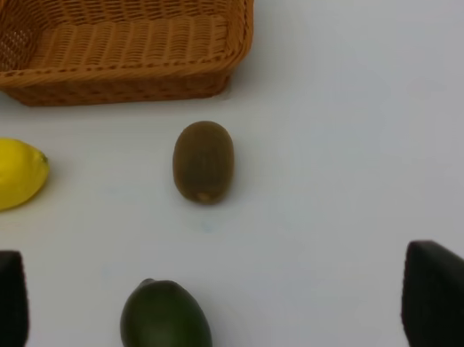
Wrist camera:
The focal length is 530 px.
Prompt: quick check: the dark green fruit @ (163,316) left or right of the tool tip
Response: Left for the dark green fruit @ (163,316).

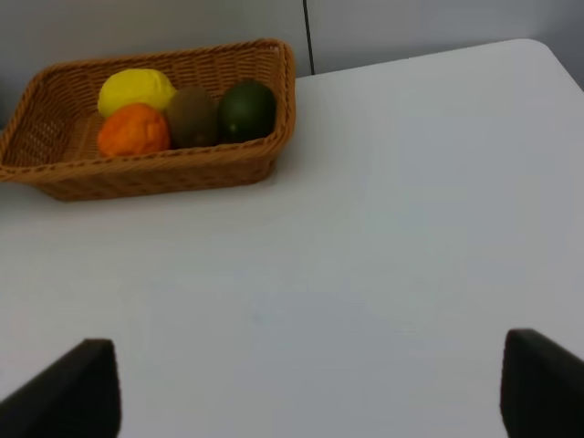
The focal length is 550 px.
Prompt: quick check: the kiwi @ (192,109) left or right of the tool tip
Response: Left for the kiwi @ (192,109).

